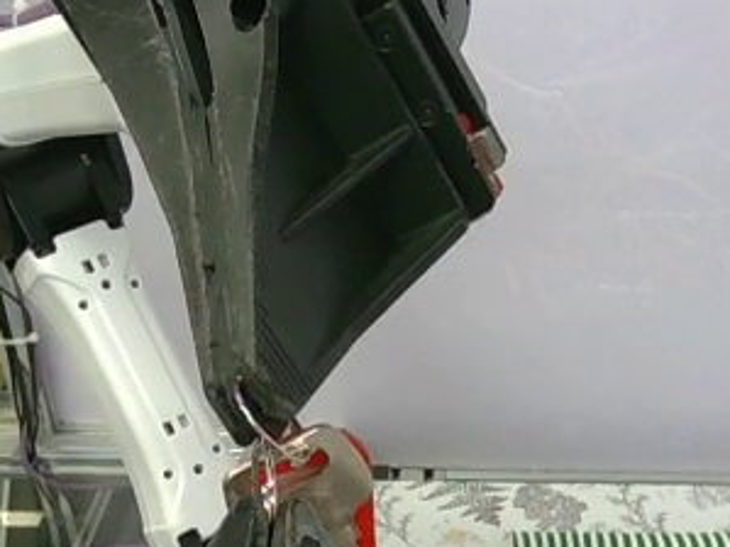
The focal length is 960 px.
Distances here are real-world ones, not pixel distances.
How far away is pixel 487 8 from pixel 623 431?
38.8cm

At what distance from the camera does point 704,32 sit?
0.720m

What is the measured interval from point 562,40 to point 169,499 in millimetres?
435

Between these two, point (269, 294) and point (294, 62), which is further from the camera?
point (294, 62)

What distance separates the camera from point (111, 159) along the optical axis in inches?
21.94

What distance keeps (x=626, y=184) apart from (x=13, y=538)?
578 mm

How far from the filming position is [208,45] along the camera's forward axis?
0.188 m

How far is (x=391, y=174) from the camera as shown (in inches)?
8.20

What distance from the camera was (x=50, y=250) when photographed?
0.537 meters

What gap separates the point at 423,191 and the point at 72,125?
0.987 feet

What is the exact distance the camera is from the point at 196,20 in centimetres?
19.3

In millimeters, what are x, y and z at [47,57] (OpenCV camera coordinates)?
(-148, -100, 449)

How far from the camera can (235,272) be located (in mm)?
169

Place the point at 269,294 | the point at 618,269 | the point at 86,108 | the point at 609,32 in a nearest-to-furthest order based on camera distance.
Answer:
the point at 269,294 < the point at 86,108 < the point at 609,32 < the point at 618,269

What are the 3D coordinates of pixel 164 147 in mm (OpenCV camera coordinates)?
(-39, -24, 188)

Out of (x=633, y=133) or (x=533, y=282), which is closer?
(x=633, y=133)

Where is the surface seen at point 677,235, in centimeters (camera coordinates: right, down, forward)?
(24.4, -2.7, 78.6)

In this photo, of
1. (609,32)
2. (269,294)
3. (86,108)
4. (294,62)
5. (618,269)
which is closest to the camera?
(269,294)

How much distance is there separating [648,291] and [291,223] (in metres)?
0.672

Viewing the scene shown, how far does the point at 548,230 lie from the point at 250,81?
2.071ft

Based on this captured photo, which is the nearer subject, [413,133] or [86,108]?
[413,133]

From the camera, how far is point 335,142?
0.205 metres

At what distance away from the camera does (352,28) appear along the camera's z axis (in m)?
0.201
